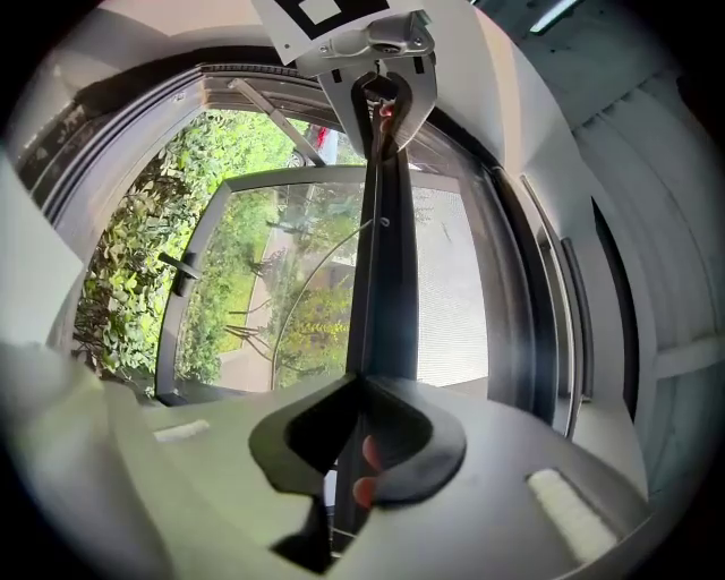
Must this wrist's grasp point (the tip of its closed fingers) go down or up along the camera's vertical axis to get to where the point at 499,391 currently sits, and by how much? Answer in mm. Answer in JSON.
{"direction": "down", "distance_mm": 146}

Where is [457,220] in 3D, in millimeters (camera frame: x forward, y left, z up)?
(402, -253, 183)

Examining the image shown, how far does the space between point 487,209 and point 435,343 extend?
0.36 meters

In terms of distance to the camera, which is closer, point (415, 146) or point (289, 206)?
point (415, 146)

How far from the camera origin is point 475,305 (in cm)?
33.6

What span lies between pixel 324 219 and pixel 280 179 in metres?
0.21

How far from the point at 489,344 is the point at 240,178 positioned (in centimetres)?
82.0

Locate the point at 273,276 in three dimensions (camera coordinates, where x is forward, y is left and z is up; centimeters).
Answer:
(38.6, 21.0, 3.0)

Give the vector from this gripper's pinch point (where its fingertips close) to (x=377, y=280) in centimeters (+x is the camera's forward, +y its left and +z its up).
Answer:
(1.9, -1.9, 6.0)

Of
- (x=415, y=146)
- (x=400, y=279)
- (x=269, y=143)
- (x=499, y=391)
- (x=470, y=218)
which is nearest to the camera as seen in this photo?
(x=400, y=279)

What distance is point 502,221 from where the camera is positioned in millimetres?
316

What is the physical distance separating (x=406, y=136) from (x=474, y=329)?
0.36 metres

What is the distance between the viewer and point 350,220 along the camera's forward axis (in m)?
0.39

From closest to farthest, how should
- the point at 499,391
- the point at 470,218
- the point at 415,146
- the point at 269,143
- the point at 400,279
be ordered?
the point at 400,279 → the point at 499,391 → the point at 415,146 → the point at 470,218 → the point at 269,143

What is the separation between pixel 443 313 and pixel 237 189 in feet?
2.32

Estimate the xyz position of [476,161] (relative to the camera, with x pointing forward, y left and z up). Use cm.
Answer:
(34.0, -30.3, 33.9)

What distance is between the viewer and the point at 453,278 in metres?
0.36

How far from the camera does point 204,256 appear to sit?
0.39m

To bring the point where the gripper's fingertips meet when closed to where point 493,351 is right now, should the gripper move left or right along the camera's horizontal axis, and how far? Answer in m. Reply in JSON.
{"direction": "right", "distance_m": 0.276}

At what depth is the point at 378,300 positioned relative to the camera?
0.12 metres

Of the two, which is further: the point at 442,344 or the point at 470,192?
the point at 470,192

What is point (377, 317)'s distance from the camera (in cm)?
11.9

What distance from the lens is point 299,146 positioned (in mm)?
360

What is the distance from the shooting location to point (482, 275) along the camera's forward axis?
35.0cm

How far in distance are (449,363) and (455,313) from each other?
0.10 metres

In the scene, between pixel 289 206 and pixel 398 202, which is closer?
pixel 398 202

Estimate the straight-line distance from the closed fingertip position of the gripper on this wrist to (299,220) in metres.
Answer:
0.42
